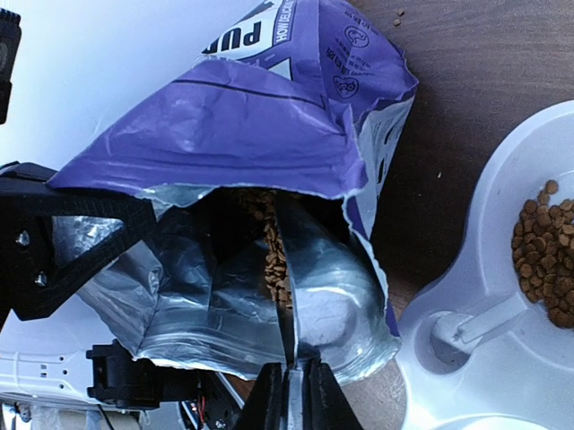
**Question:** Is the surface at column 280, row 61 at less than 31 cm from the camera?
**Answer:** yes

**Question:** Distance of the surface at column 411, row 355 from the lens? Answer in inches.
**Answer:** 5.6

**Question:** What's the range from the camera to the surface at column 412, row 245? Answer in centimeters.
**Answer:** 21.4

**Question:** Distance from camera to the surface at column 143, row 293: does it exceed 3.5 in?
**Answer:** yes

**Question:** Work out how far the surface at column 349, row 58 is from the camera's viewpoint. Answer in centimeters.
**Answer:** 17.2

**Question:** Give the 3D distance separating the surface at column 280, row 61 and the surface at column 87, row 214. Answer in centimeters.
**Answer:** 12.2

